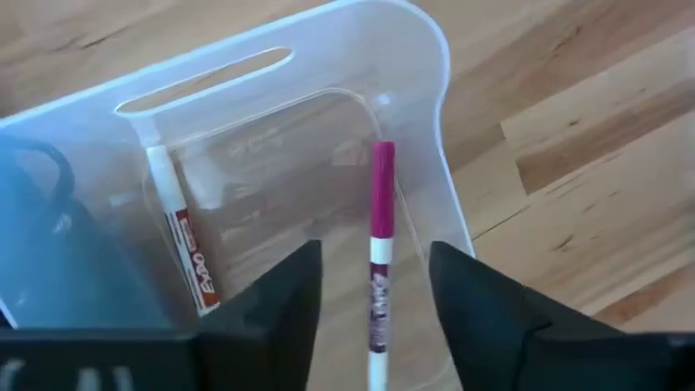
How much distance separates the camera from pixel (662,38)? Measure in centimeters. 19.0 cm
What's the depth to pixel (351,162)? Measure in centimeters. 17.8 cm
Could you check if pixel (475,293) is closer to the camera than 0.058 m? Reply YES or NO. NO
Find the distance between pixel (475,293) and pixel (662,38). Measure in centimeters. 21.3 cm
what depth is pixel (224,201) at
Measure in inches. 6.8 in
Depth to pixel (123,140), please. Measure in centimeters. 16.1 cm
